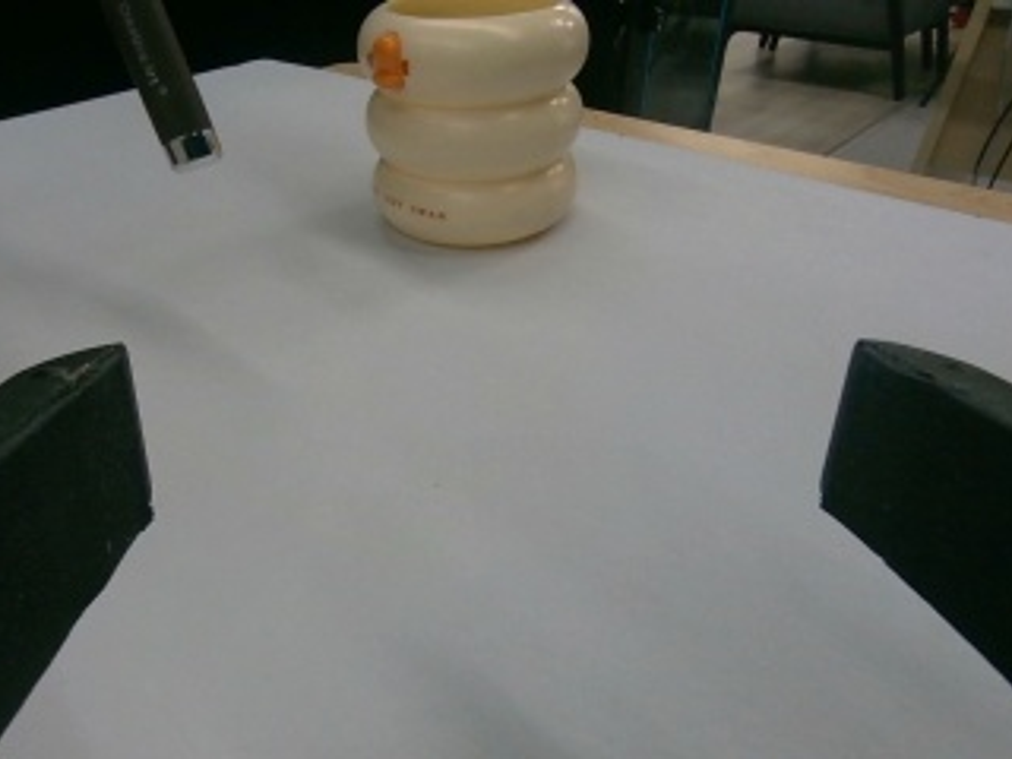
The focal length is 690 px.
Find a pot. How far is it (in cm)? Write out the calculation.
Pixel: (475, 121)
Edges: (368, 123), (580, 123)
Apparent size = 580 - 368 = 212 px
Real size: about 9.6 cm
Distance = focal length * real size / apparent size = 690 * 9.6 / 212 = 31.2 cm
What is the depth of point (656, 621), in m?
0.17
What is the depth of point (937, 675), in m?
0.15
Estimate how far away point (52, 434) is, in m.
0.07
